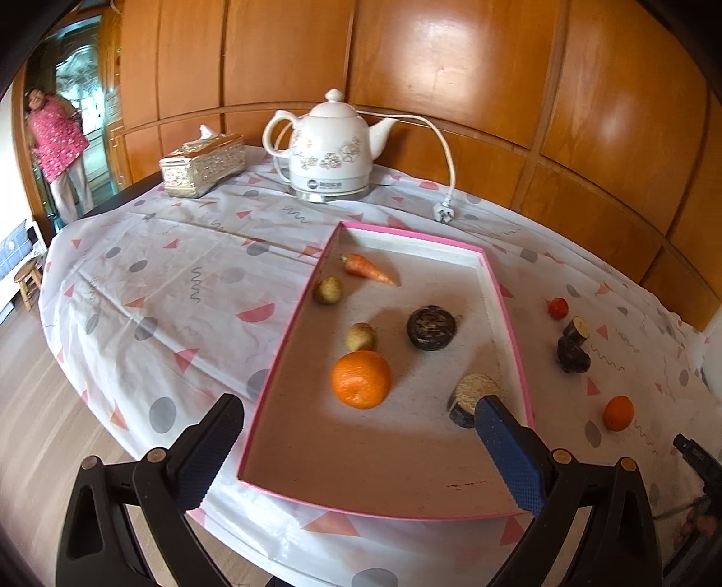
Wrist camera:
Switching this landscape shot to portrait by rotating it 90 degrees to the right, is the carrot above or below the small red fruit at pixel column 557, row 308?
Answer:
Above
Listing the carrot and the small red fruit at pixel column 557, row 308 by position from left to right, someone accidentally reversed the order. Which ended up last, the small red fruit at pixel column 557, row 308 or the carrot?
Answer:
The carrot
Does the carrot fall short of being as far from the camera as the orange at pixel column 362, row 374?
Answer:
No
